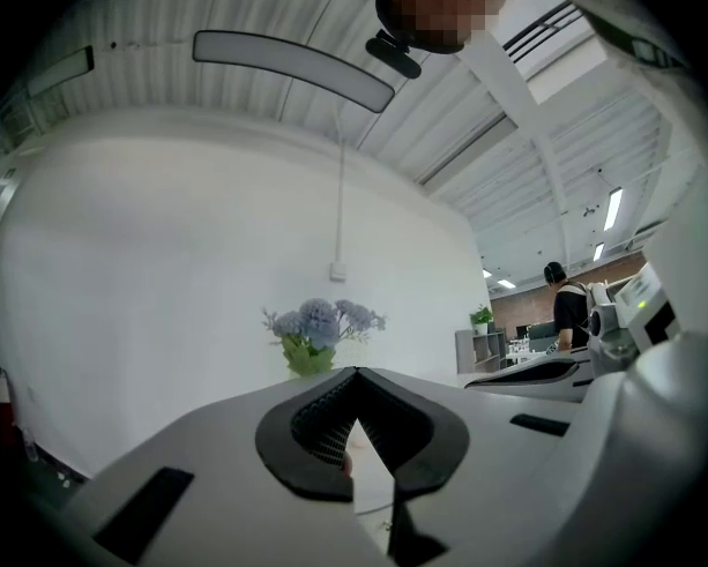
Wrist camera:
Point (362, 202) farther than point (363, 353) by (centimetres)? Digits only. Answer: 32.7
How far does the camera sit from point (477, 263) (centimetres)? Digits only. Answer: 190.4
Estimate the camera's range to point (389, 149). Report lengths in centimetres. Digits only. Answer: 137.6
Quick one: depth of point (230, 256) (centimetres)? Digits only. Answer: 68.6
